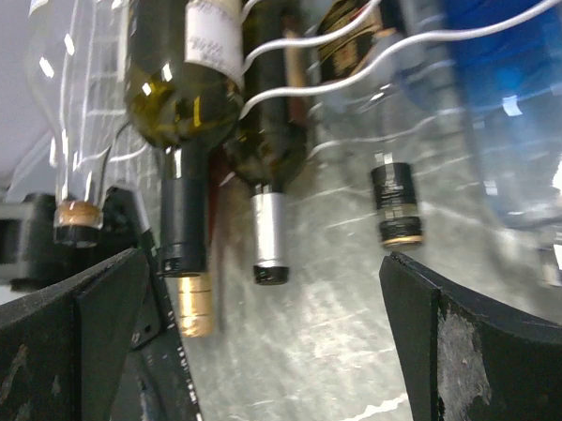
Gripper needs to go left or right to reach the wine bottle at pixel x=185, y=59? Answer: left
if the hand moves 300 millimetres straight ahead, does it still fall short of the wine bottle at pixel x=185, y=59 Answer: no
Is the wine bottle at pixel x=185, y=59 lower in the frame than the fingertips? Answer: no
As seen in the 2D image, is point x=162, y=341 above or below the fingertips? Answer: below
